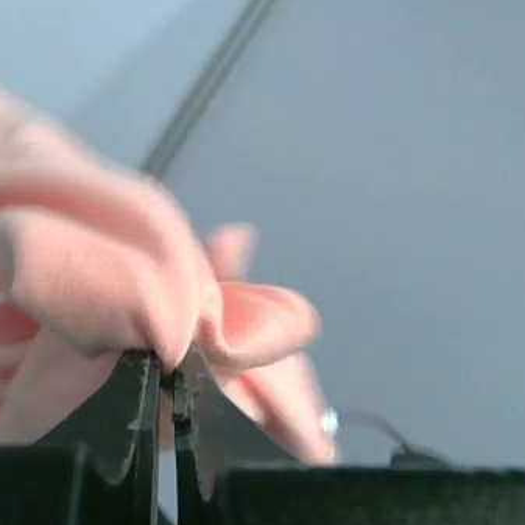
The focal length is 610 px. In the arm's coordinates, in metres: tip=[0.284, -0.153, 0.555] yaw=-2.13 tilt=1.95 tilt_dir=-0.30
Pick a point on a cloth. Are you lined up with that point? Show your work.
Cloth: pixel (97, 268)
Going straight down, the gripper lands at: (169, 354)
Offset right in the picture: about -0.028 m
Offset up in the picture: about -0.007 m, after correcting for the viewing angle (in raw pixels, the point is above the landing spot)
Picture right, in the arm's axes = (cos(yaw), sin(yaw)) = (cos(-2.13), sin(-2.13)) = (-0.531, -0.848)
Picture up, in the arm's axes = (-sin(yaw), cos(yaw)) = (0.848, -0.531)
Move = offset right * picture right + offset up * picture up = -0.028 * (-0.531, -0.848) + (-0.007) * (0.848, -0.531) = (0.009, 0.027) m
Target = tip + move = (0.284, -0.153) + (0.009, 0.027) = (0.293, -0.126) m
Distance to move = sqrt(0.009^2 + 0.027^2) = 0.028 m
Lined up (within 0.02 m)? 0.028 >= 0.02, so no
